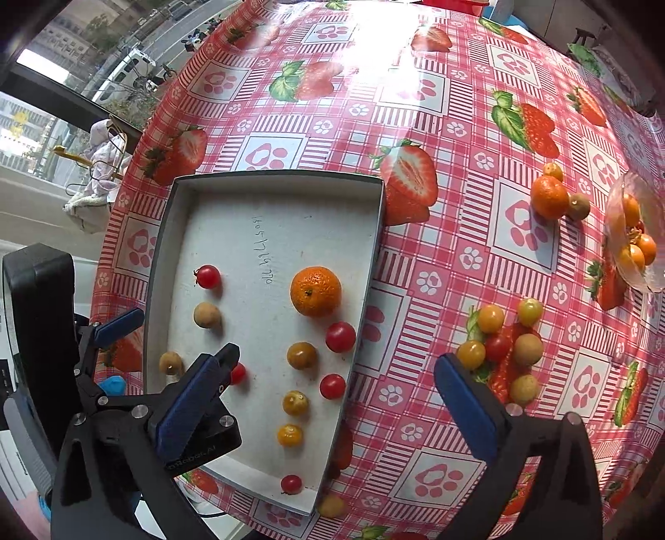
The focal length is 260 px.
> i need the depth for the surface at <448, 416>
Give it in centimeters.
The distance between the lens and the surface at <448, 416> is 17.0 centimeters.
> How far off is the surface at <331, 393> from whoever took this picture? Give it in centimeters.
Along the camera's viewing axis, the surface at <331, 393> is 17.7 centimeters out.
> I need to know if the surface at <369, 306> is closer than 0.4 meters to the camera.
Yes
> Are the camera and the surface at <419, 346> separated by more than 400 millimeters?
No
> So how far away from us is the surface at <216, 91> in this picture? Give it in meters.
In camera coordinates, the surface at <216, 91> has a depth of 0.242 meters.
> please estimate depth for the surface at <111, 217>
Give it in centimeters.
The surface at <111, 217> appears at a camera distance of 19.3 centimeters.
